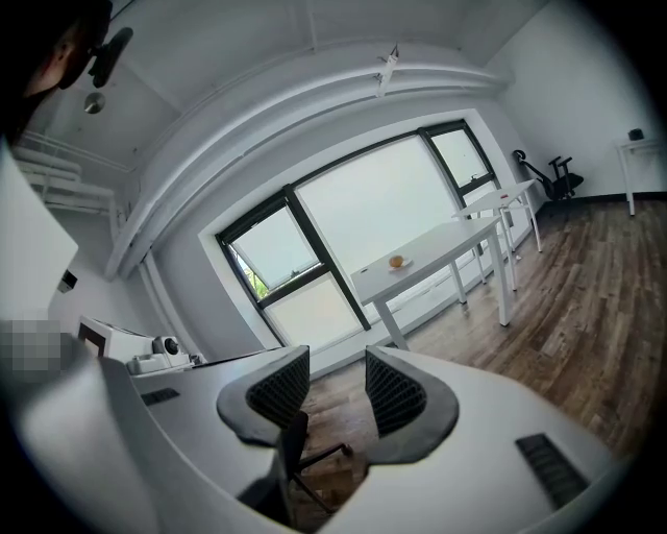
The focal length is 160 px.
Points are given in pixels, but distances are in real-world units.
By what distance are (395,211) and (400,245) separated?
1.186 feet

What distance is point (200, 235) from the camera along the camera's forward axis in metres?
1.168

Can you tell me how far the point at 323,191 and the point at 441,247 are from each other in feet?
3.924

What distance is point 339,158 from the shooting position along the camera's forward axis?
4.485ft

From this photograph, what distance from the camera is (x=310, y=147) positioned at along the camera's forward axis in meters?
1.097

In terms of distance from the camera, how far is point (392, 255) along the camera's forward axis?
1.093m

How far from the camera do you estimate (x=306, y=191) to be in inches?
57.66

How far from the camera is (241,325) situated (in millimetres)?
1245

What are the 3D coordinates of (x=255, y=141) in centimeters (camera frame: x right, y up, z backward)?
(-55.2, 86.7, -85.9)

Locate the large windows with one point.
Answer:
[343, 219]

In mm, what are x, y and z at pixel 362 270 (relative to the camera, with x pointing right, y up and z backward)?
(198, -35, -1148)

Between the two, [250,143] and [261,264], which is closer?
[250,143]

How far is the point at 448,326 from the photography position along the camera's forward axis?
1093mm

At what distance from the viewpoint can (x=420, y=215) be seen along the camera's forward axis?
1.536 metres

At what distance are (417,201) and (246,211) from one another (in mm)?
1769

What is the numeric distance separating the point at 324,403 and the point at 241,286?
1310 millimetres

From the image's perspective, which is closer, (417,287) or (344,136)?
(344,136)

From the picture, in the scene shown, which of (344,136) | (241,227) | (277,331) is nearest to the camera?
(344,136)
